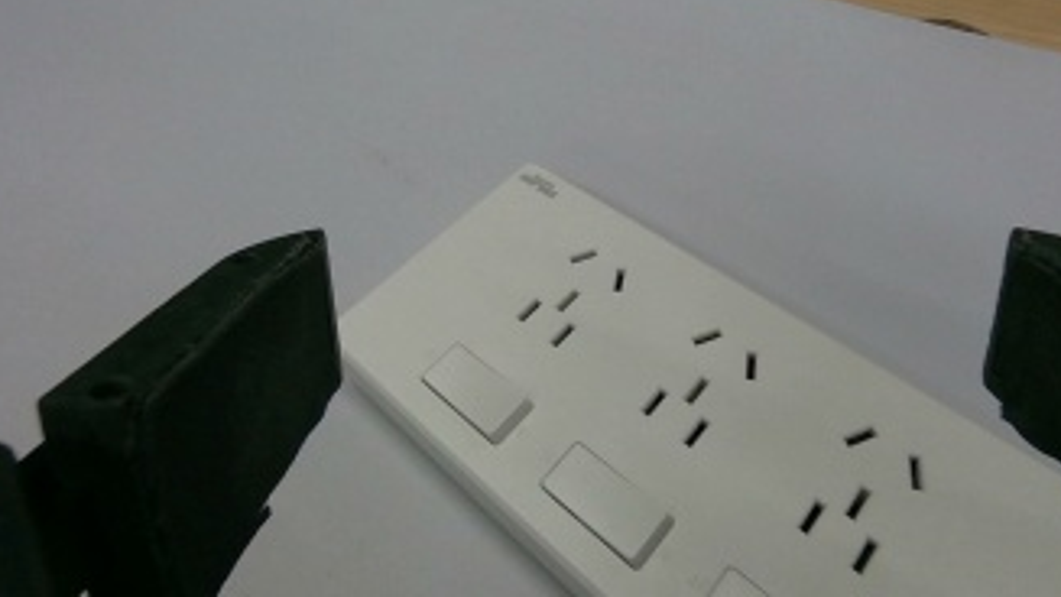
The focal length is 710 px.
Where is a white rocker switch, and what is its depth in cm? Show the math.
Location: (611, 507)
Edges: (562, 462), (657, 545)
Apparent span = √((657 − 562)² + (545 − 462)²) = 126 px
Real span ≈ 2.8 cm
Distance from the camera = focal length × real span / apparent span = 710 × 2.8 / 126 = 15.8 cm
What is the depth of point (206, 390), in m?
0.066
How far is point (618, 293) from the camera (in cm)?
19.7
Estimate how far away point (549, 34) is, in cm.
32.1
